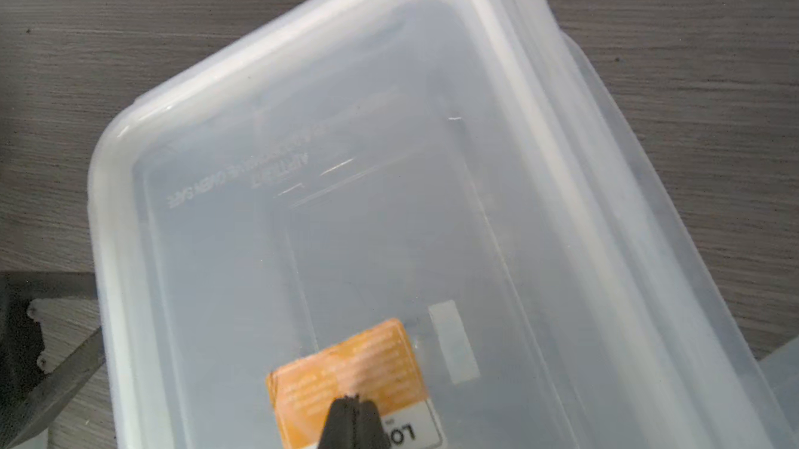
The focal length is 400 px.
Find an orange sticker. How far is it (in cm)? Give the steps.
Location: (369, 365)
Opposite edges: (275, 413), (415, 357)
Size in pixels = √((415 - 275)² + (413 - 357)²) = 151 px
True size ≈ 4.0 cm
Distance = focal length · true size / size in pixels = 400 · 4.0 / 151 = 10.6 cm
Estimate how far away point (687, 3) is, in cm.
19.8
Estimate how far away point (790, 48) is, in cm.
18.2
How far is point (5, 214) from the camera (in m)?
0.309
